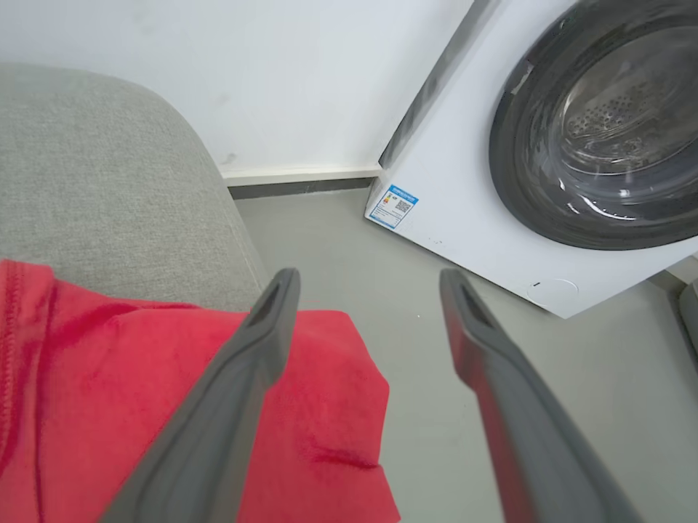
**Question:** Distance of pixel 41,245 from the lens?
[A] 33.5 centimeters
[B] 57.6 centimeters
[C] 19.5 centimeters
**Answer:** [C] 19.5 centimeters

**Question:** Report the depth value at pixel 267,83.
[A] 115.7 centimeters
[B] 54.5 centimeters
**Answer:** [B] 54.5 centimeters

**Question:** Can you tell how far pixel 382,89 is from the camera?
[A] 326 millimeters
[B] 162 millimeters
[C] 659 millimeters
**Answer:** [C] 659 millimeters

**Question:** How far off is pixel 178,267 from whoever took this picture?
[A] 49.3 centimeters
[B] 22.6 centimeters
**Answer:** [B] 22.6 centimeters

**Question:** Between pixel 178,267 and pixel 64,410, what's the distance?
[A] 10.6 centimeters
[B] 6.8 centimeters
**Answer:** [A] 10.6 centimeters

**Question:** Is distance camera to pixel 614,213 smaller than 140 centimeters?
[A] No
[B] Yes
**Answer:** [B] Yes

